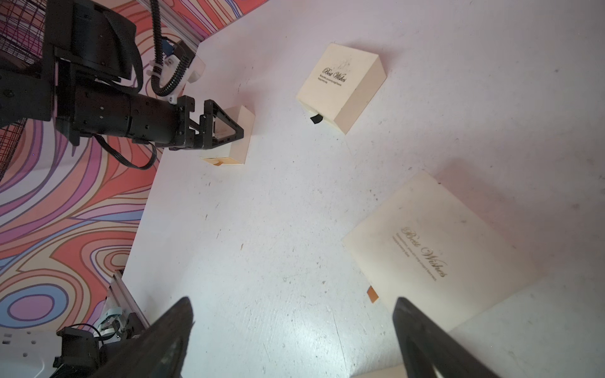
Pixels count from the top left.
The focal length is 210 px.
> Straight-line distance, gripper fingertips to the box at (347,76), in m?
~0.244 metres
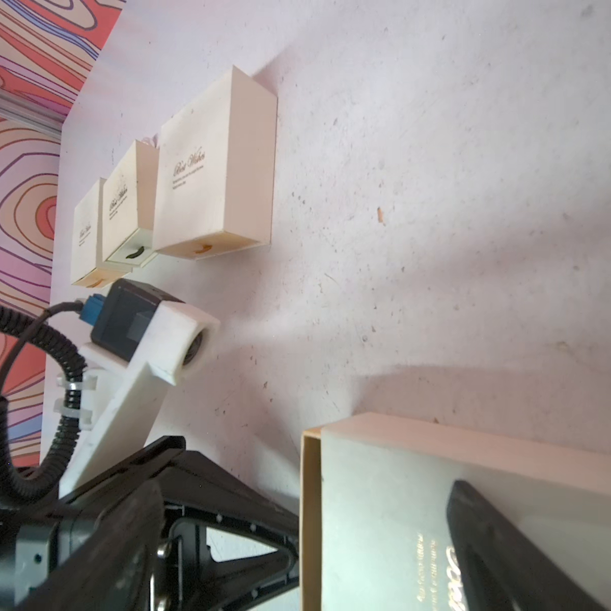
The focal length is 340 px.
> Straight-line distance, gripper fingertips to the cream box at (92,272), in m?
~0.363 metres
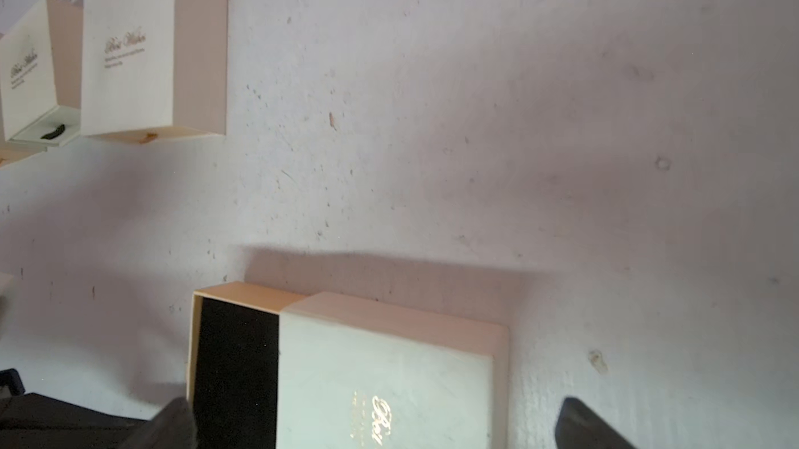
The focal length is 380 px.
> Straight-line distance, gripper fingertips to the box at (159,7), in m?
~0.231 metres
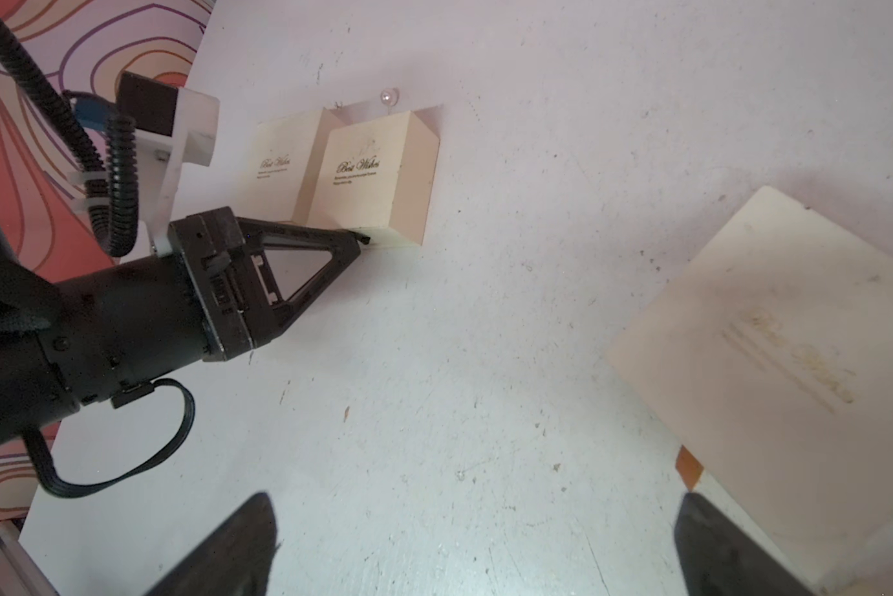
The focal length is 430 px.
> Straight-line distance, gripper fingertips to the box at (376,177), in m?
~0.237 metres
